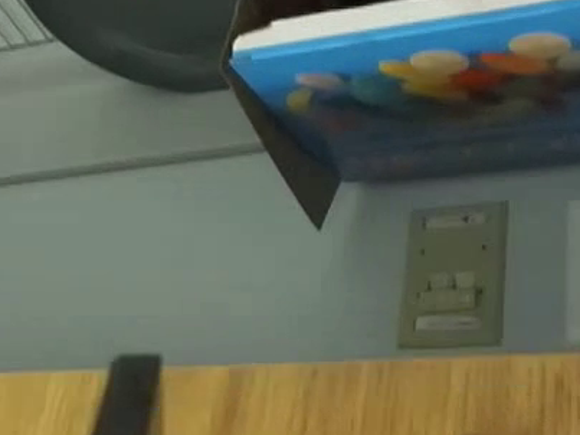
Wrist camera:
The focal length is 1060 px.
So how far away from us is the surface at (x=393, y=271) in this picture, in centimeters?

Looks like 78.7 centimeters.

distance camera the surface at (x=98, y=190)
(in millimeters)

It's roughly 943 millimeters from the lens.

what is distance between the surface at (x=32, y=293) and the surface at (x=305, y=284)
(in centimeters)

25.7 centimeters

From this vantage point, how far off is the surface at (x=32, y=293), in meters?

Roughly 0.908 meters.

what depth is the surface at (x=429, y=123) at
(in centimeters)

Depth: 72.0 centimeters.

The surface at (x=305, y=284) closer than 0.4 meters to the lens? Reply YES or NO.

NO

